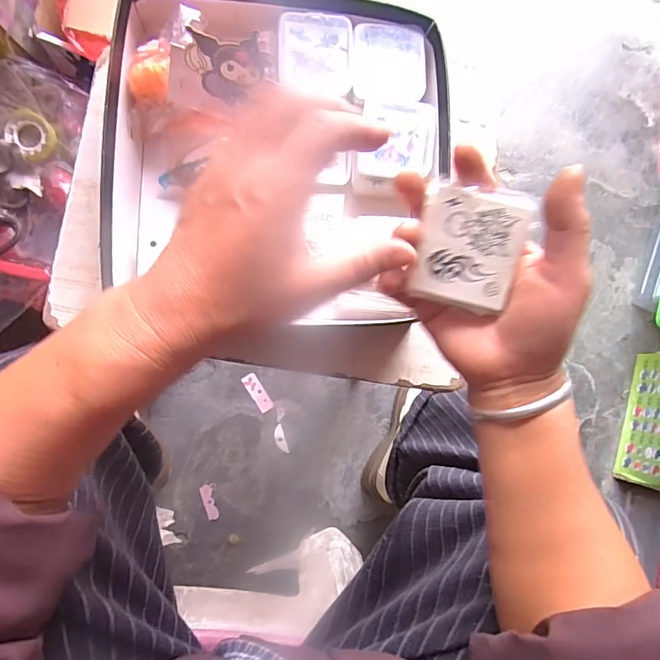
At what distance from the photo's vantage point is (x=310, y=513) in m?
0.76

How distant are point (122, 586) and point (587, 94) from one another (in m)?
1.09

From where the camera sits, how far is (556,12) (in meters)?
0.89

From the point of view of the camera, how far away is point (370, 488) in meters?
0.75

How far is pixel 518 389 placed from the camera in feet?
0.84

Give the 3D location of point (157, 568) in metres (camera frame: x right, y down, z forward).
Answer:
(-0.157, 0.216, 0.400)

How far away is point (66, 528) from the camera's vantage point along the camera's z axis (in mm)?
201

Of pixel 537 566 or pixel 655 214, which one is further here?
pixel 655 214

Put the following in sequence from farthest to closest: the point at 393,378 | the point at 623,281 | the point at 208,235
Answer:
the point at 623,281, the point at 393,378, the point at 208,235

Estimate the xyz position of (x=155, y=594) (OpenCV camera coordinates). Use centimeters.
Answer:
(-13.4, 20.3, 33.7)

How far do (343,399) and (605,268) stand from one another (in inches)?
22.53

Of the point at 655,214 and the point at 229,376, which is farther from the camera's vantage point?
the point at 655,214

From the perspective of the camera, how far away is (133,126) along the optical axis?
1.035 feet

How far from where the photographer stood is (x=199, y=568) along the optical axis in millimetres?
722

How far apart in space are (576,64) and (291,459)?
0.95 metres

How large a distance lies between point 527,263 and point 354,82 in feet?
0.62

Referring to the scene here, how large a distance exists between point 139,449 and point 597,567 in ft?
1.16

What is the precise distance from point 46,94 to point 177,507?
60.1 centimetres

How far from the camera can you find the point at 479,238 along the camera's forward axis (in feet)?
0.81

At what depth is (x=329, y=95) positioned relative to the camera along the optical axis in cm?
32.6

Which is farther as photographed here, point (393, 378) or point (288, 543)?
point (288, 543)

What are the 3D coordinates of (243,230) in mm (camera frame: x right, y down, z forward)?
(-36, -42, 185)

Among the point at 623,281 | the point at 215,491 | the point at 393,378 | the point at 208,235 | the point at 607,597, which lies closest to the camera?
the point at 208,235
